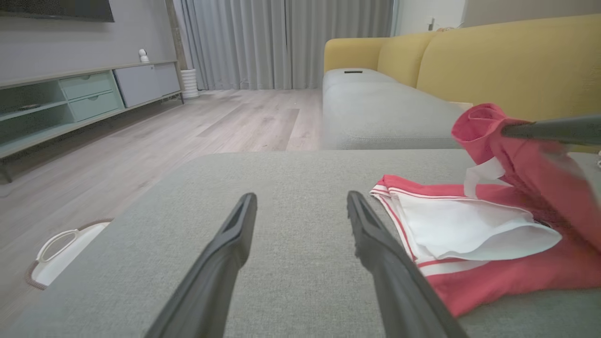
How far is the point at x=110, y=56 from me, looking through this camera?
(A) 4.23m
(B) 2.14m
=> (B) 2.14m
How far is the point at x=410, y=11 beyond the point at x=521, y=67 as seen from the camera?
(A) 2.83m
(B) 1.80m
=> (B) 1.80m
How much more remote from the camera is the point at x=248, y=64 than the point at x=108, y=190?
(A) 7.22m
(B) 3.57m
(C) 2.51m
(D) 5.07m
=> (C) 2.51m
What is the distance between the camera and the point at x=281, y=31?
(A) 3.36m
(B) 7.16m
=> (A) 3.36m
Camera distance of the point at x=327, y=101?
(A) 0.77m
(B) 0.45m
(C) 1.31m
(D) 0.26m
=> (C) 1.31m
